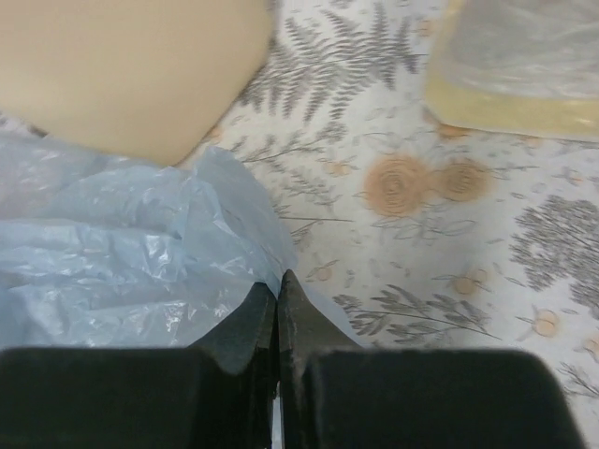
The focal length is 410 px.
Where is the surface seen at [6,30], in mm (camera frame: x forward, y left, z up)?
(175, 132, 87)

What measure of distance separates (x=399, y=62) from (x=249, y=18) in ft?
0.370

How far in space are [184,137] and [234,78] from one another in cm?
6.0

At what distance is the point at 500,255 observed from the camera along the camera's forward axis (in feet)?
0.824

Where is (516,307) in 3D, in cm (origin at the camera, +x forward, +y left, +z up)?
(24.2, -12.7, -4.9)

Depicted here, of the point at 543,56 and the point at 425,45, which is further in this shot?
the point at 425,45

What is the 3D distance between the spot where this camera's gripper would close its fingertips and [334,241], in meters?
0.138

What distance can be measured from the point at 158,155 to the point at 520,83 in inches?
10.17

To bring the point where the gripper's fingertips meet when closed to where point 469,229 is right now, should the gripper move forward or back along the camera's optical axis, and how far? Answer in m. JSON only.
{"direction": "forward", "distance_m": 0.111}

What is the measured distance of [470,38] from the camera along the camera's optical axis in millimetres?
280

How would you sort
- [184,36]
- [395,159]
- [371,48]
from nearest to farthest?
[184,36]
[395,159]
[371,48]

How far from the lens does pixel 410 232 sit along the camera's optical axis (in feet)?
0.885

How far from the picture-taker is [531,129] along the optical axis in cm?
26.1

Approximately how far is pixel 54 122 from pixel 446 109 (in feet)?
0.807

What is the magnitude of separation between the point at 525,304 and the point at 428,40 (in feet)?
0.631

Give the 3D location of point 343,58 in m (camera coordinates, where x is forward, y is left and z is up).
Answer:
(0.314, -0.033, 0.128)

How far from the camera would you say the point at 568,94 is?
25.8 centimetres

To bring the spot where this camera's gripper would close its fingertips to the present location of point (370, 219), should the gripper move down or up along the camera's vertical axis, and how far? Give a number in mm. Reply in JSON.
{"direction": "up", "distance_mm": 23}

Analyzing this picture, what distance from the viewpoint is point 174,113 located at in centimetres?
28.5

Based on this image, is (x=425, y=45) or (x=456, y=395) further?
(x=425, y=45)

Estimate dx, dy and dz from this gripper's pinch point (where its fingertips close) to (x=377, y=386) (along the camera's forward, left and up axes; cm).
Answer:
(-11.7, -1.4, 0.7)

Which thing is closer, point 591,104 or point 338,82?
point 591,104

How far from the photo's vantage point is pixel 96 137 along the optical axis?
0.261 meters

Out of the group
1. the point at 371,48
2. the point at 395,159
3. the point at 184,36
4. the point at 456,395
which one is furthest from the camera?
the point at 371,48

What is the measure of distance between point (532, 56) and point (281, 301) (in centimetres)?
25.7

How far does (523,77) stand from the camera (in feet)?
0.878

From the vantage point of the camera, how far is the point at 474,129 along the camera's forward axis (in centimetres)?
27.3
